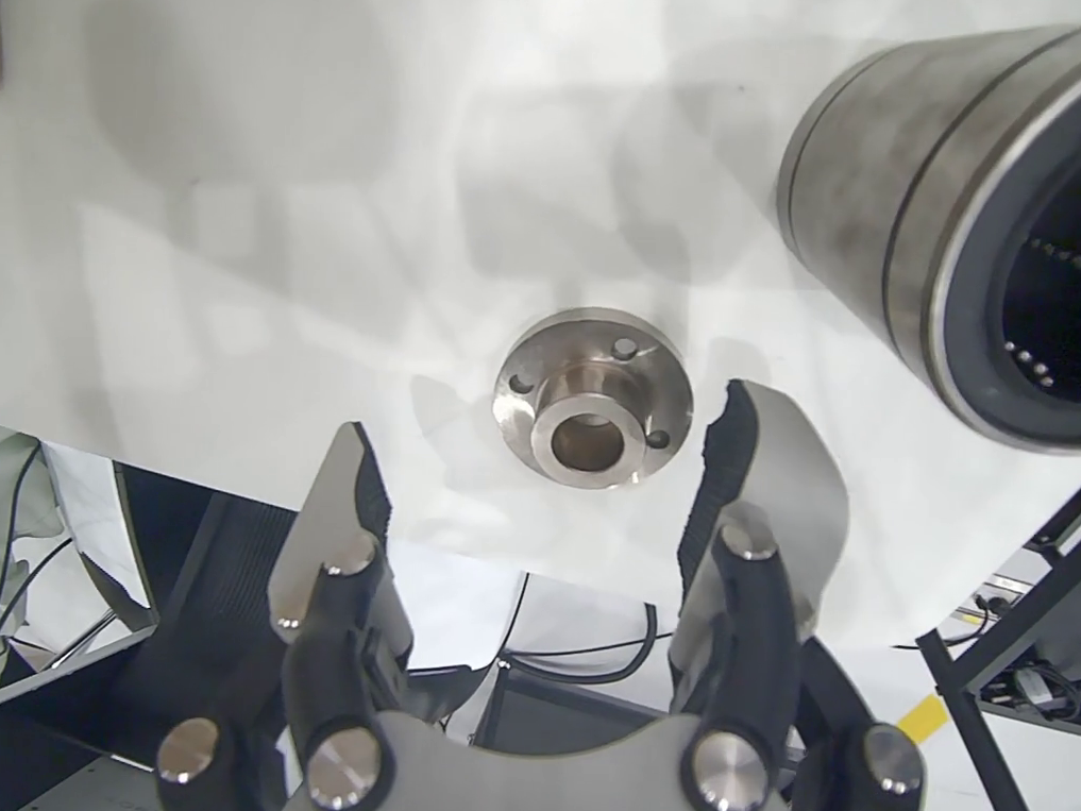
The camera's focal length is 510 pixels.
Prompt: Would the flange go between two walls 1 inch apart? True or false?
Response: false

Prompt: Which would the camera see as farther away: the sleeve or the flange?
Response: The flange lies farther out.

